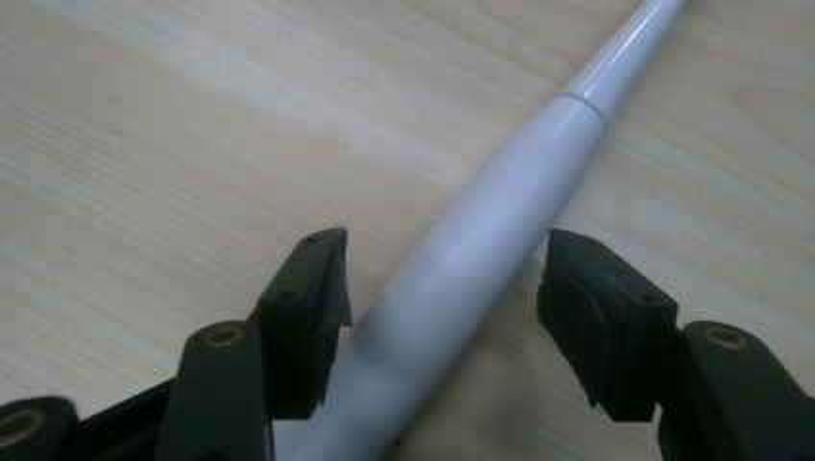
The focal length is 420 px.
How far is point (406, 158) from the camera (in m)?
0.131
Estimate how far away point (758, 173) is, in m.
0.124
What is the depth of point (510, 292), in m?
0.125
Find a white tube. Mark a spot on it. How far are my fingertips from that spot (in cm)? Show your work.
Where the fingertips would meet: pixel (439, 254), depth ≈ 11.2 cm
White tube: pixel (454, 277), depth ≈ 11.2 cm
Ahead = object depth - fingertip depth = 11.2 - 11.2 = 0.0 cm
Right of the fingertips ≈ 0.4 cm
Down from the fingertips ≈ 0.6 cm
Distance = √(ahead² + right² + down²) = √(0.0² + 0.4² + 0.6²) = 0.7 cm
